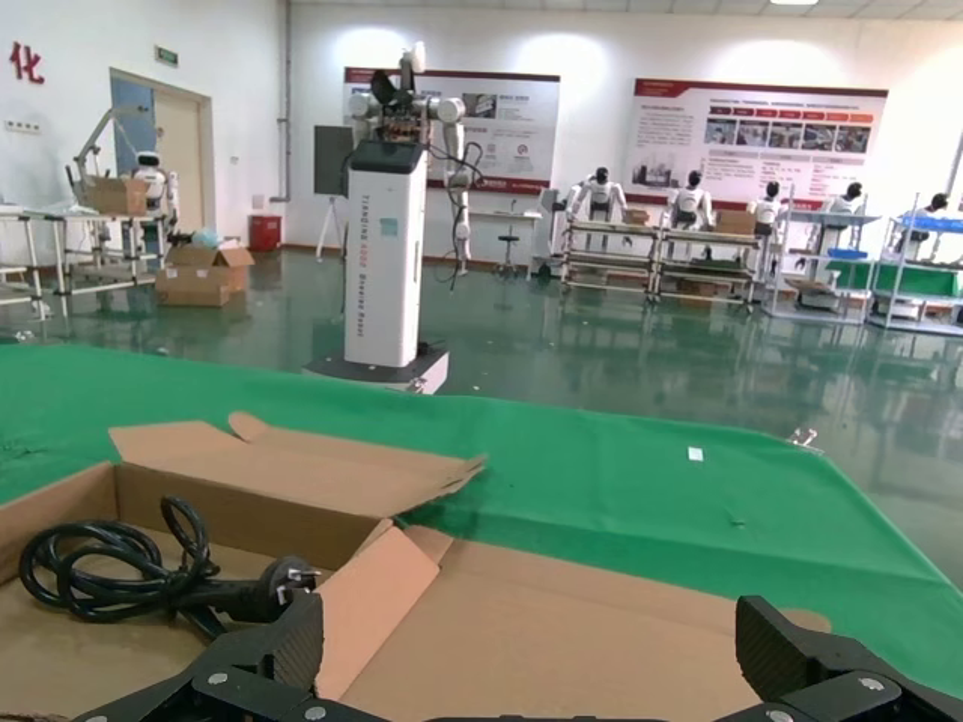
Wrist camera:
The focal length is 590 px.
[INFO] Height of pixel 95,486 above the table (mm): 42
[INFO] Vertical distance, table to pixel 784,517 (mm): 0
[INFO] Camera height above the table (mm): 289
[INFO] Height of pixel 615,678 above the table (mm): 22
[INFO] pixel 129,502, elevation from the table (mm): 22
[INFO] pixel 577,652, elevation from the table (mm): 19
